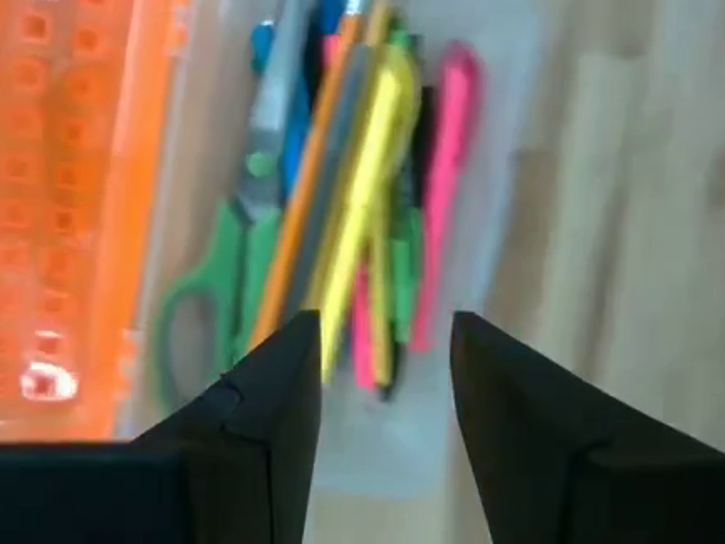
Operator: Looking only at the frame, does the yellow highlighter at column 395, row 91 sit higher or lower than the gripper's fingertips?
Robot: Higher.
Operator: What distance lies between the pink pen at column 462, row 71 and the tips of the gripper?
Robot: About 153 millimeters.
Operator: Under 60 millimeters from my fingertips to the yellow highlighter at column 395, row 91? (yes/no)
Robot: No.
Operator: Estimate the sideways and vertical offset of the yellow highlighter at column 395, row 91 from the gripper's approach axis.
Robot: Right: 9 millimeters / up: 40 millimeters.
